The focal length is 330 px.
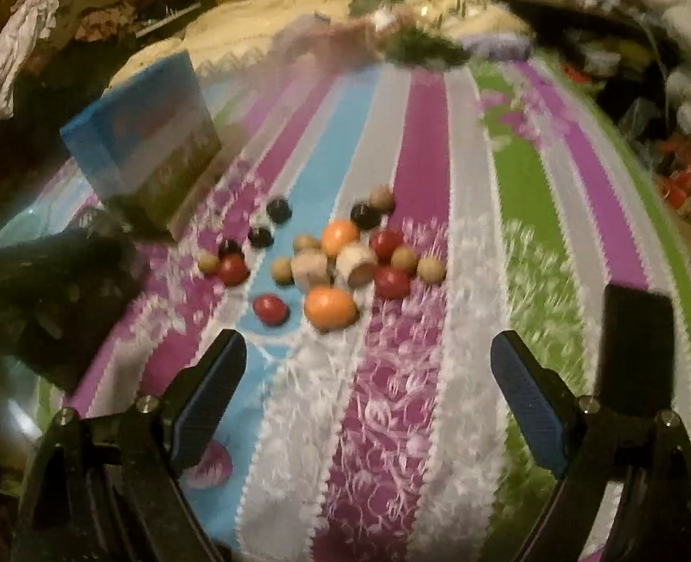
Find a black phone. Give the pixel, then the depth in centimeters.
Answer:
(636, 344), 17.6 centimeters

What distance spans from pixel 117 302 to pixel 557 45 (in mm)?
1446

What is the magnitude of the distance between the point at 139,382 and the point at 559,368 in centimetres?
34.8

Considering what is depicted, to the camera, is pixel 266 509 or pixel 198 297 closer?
pixel 266 509

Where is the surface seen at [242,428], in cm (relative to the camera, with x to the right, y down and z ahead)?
(-7.7, 11.1, 22.0)

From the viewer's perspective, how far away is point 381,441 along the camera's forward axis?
0.652ft

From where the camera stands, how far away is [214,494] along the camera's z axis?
0.191 metres

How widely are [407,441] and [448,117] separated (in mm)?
398

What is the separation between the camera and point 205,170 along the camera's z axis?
0.392 metres

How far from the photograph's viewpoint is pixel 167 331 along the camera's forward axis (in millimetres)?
289

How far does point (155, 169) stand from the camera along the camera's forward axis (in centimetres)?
31.1

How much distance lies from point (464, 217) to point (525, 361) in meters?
0.232

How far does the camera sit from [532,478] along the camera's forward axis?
0.521 ft

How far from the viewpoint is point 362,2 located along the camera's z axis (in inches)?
25.30

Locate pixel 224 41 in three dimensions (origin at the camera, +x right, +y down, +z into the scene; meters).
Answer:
(-0.400, -0.747, 0.791)

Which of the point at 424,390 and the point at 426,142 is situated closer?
the point at 424,390

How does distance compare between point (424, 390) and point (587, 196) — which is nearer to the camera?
point (424, 390)

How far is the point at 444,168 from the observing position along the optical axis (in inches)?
13.40
